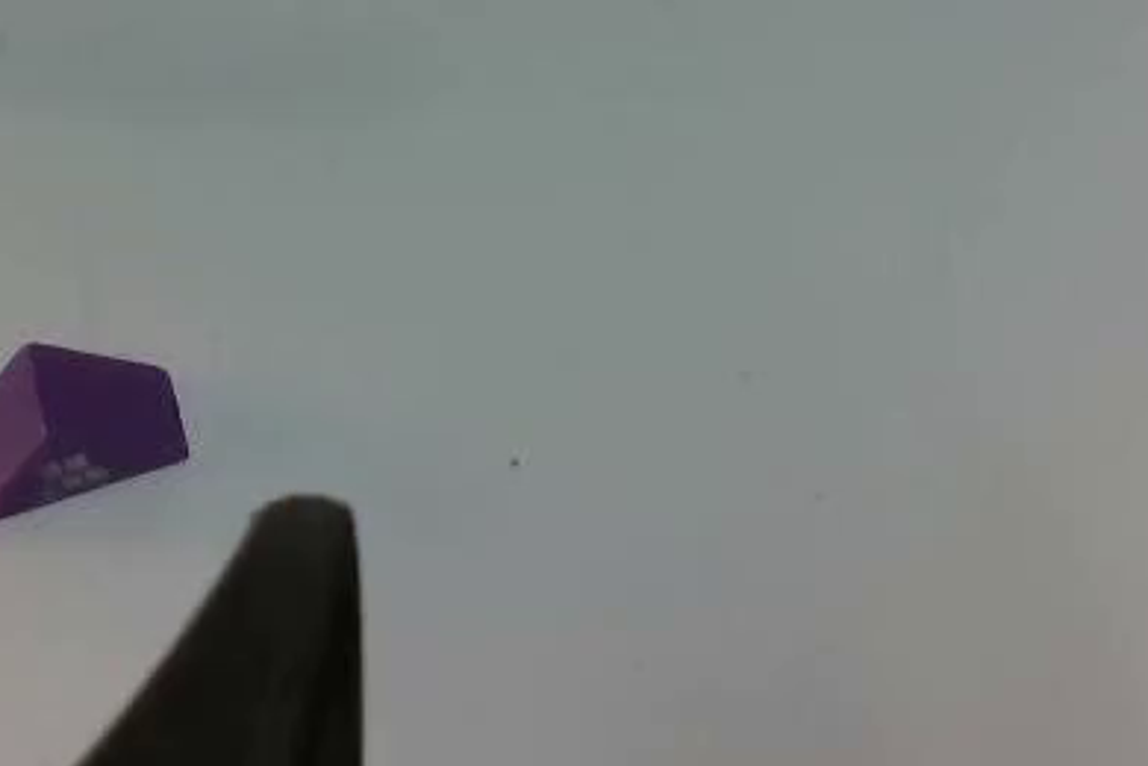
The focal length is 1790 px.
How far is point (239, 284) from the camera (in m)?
0.490
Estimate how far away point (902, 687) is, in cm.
40.3
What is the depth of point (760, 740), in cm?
39.7
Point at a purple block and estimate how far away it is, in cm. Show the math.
Location: (69, 425)
Edges: (32, 346), (77, 490)
Span in pixels = √((77 - 32)² + (490 - 346)²) = 151 px
Actual span ≈ 3.8 cm
Depth = focal length · actual span / span in pixels = 1790 · 3.8 / 151 = 45.0 cm
